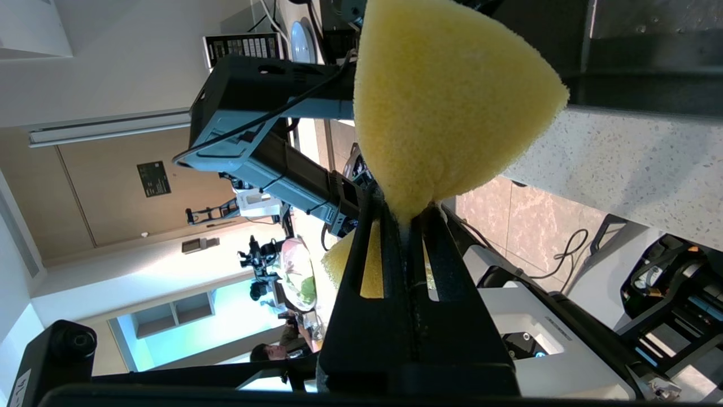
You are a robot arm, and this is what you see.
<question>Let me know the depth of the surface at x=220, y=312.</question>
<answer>That's 4611 millimetres.</answer>
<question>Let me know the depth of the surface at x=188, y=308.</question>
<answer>That's 4583 millimetres.</answer>
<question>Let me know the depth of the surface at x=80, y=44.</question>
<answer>That's 1413 millimetres.</answer>
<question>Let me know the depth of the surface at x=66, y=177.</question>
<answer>That's 2871 millimetres.</answer>
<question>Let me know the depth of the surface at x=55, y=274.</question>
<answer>That's 2999 millimetres.</answer>
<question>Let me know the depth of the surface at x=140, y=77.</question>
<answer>That's 1534 millimetres.</answer>
